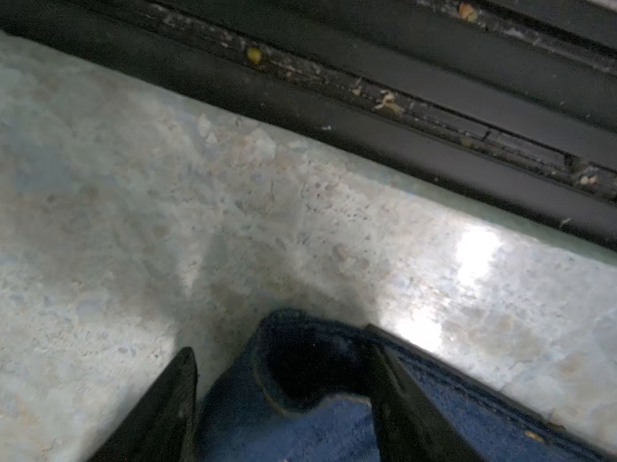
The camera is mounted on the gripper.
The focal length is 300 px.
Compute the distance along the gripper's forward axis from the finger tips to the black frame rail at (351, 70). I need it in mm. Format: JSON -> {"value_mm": 29}
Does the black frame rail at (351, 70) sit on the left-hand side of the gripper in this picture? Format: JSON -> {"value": false}
